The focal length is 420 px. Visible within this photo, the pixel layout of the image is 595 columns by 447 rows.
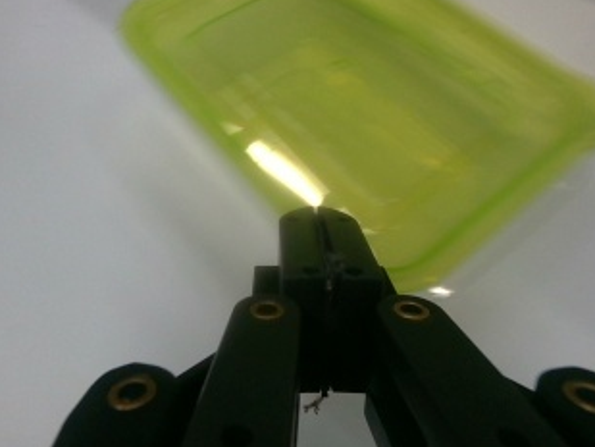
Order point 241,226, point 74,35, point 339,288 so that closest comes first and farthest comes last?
point 339,288
point 241,226
point 74,35

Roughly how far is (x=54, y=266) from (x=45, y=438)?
0.062 meters

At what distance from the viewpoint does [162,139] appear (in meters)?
0.191

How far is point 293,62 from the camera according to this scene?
214 millimetres

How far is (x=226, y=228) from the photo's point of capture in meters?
0.170

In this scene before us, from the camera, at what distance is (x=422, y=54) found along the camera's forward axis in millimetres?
219

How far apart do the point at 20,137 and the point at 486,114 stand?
219 mm

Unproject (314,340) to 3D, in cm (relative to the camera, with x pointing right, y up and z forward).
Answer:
(0.3, -2.2, 7.9)

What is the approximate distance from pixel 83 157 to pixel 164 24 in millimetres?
92

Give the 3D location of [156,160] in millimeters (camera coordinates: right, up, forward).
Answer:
(-63, 28, 185)

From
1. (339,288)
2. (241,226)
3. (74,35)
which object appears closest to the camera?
(339,288)

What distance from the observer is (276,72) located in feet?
0.693

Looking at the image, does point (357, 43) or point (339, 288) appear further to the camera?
point (357, 43)

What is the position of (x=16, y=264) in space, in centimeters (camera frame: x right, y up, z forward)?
(-11.1, -1.6, 15.8)

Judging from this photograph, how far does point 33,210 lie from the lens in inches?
6.69

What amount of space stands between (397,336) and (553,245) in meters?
0.136

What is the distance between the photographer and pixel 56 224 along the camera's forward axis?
6.60 inches

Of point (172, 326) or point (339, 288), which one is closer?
point (339, 288)

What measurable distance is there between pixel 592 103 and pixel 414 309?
184 millimetres

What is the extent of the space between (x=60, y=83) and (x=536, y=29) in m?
0.238

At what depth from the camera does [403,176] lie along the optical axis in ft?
0.604

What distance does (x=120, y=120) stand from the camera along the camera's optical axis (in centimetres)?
19.5
